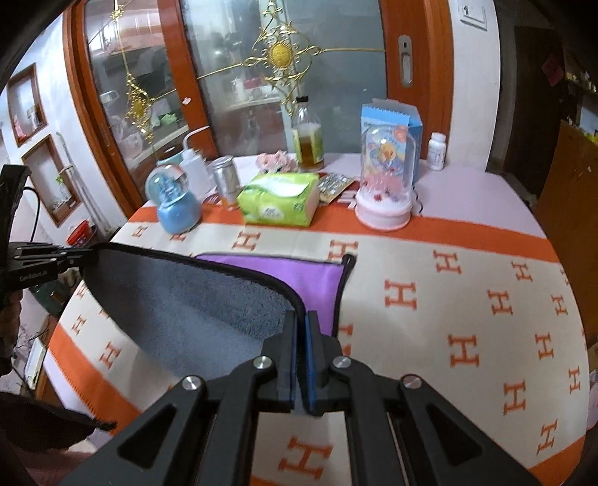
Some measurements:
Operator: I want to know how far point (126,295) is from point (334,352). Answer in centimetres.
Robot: 21.7 centimetres
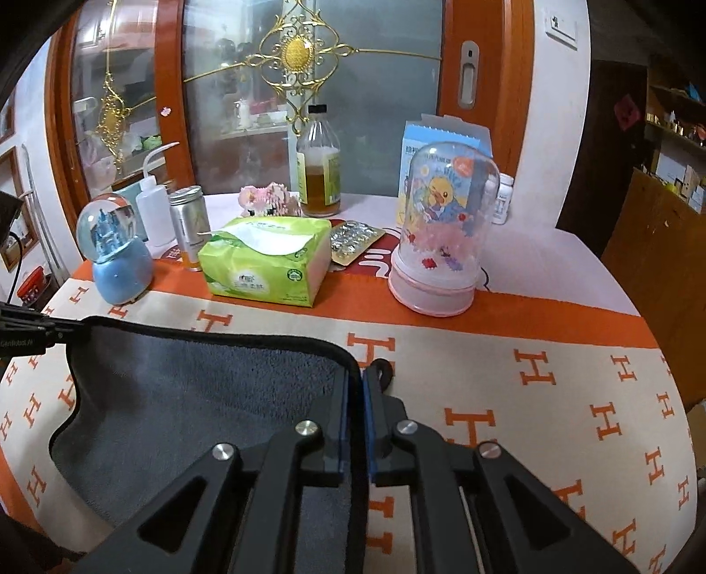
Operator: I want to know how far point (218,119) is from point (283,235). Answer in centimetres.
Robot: 52.0 centimetres
